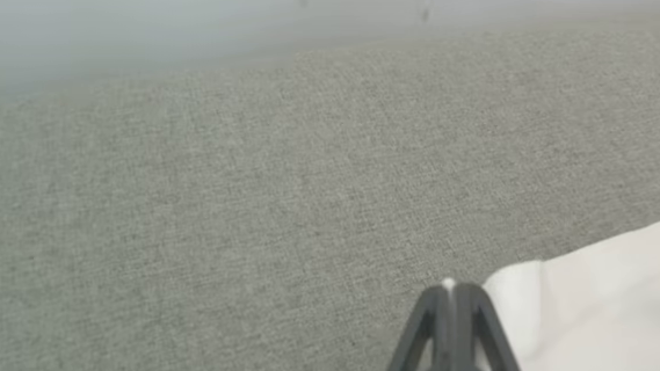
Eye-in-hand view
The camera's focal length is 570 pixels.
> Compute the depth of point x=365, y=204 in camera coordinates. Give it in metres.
0.210
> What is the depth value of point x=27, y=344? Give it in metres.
0.175
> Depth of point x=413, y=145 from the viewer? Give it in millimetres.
233
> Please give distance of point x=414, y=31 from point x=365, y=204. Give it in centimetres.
27.3
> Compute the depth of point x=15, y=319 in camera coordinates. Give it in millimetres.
182
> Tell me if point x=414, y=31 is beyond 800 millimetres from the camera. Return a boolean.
false
